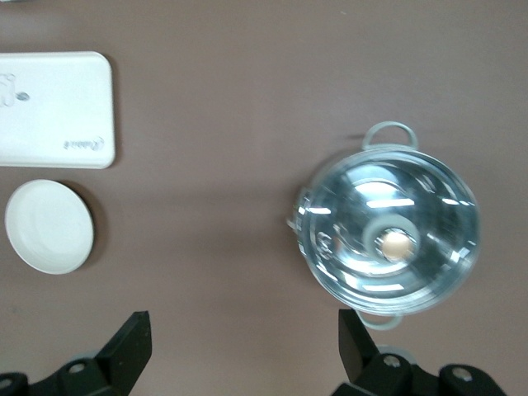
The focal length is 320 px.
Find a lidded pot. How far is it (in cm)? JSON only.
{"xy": [387, 242], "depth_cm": 42.3}
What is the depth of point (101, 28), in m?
0.594
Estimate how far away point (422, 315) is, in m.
0.587
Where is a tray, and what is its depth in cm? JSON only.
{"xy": [54, 110], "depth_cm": 62.9}
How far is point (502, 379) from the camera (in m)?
0.583
